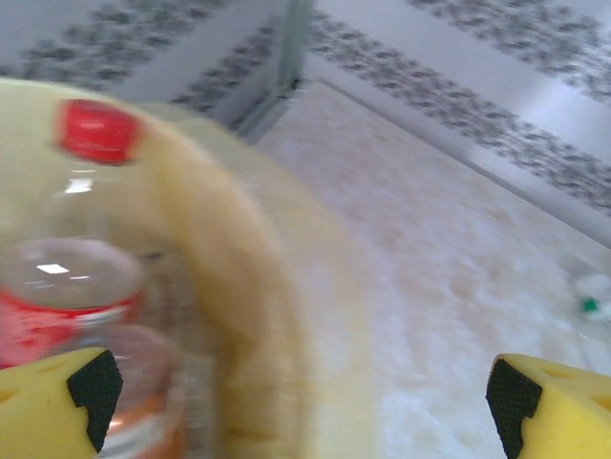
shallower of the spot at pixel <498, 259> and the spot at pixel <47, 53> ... The spot at pixel <47, 53>
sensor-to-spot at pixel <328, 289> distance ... 46.2 centimetres
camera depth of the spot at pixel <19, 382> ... 7.1 centimetres
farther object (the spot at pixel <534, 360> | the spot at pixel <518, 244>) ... The spot at pixel <518, 244>
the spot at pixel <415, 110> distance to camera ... 58.2 centimetres
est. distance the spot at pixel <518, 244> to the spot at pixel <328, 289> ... 29.6 centimetres
